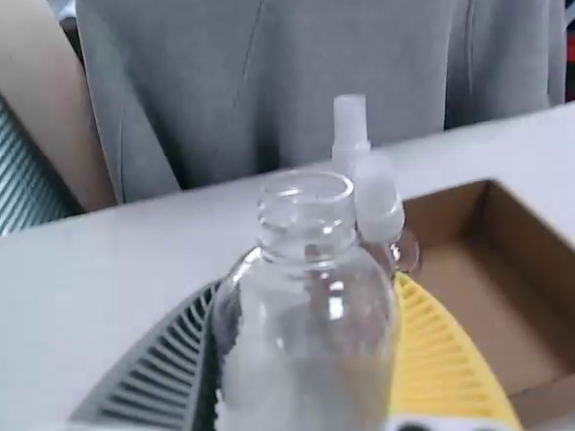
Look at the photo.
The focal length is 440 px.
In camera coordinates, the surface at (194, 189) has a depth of 0.550 m.
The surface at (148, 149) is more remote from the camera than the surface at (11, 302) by 0.083 m.
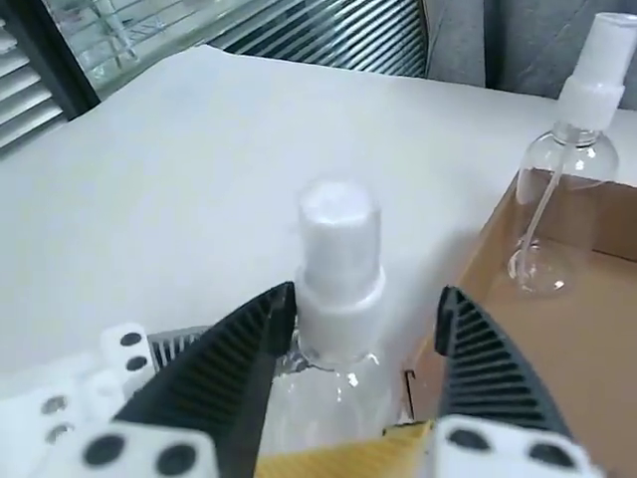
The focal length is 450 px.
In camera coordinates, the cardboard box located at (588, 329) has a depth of 0.270 m.
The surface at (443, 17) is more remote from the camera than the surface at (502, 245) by 0.184 m.
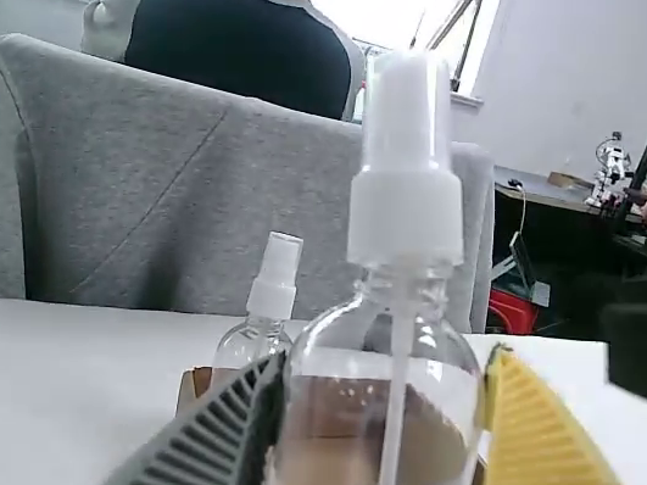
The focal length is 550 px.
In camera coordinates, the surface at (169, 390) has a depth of 0.409 m.
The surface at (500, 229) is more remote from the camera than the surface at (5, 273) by 1.616 m.
